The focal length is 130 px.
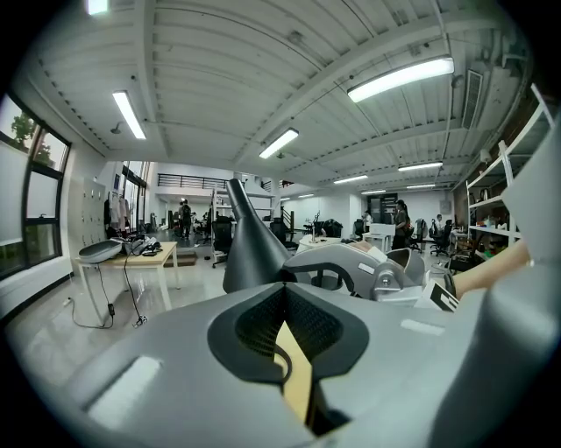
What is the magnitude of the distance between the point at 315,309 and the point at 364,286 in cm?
5.4

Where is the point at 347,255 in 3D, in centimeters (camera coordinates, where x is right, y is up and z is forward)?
(5.9, -3.0, 10.9)

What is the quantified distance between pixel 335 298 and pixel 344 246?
53mm

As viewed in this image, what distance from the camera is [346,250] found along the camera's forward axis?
0.11 metres

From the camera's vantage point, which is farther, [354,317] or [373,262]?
[373,262]

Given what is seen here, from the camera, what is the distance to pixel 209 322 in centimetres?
5.2

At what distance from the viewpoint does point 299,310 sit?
0.274ft

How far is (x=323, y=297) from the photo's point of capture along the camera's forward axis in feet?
0.26

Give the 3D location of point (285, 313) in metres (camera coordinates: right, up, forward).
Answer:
(0.003, -0.078, 0.099)

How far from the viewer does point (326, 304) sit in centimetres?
7.0

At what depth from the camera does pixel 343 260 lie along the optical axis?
109mm

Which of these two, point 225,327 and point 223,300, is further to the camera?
point 223,300

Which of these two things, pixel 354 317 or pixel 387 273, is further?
pixel 387 273

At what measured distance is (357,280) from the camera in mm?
97

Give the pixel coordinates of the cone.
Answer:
(247, 248)

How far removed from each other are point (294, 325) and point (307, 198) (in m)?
4.20

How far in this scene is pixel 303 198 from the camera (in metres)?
4.14

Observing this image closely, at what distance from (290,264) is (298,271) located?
0.46 inches
